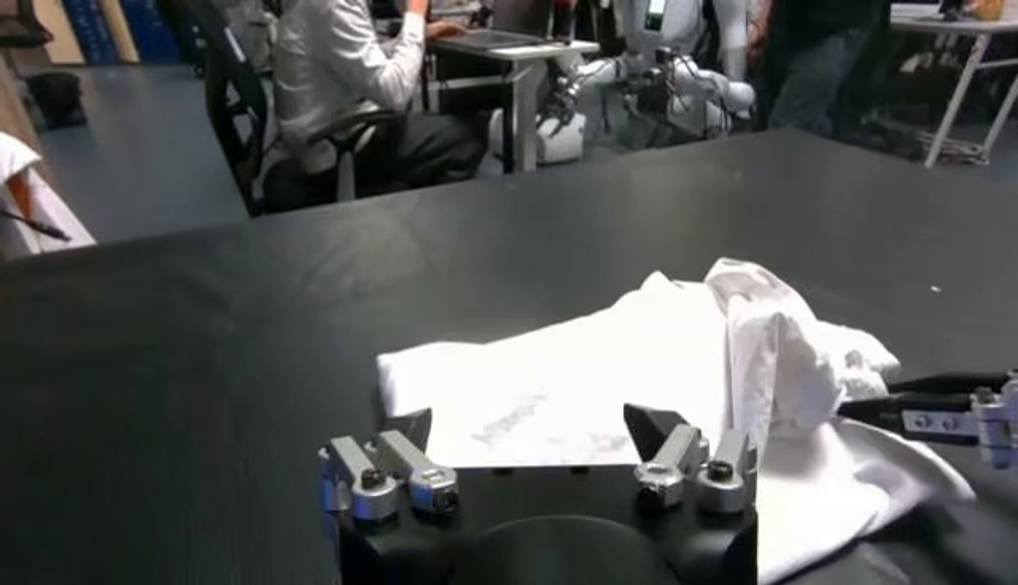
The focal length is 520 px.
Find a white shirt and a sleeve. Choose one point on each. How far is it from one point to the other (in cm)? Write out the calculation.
White shirt: pixel (344, 73), depth ~ 139.3 cm
Sleeve: pixel (379, 73), depth ~ 138.7 cm
Offset in the image plane ~ 9.6 cm
Depth offset = 139.3 - 138.7 = 0.6 cm
Total distance = sqrt(offset in the image plane**2 + depth offset**2) = sqrt(9.6**2 + 0.6**2) = 9.6 cm
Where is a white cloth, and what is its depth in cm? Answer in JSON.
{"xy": [716, 350], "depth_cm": 31.7}
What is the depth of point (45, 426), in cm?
32.0
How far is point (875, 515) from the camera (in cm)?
25.4
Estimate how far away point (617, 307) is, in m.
0.38
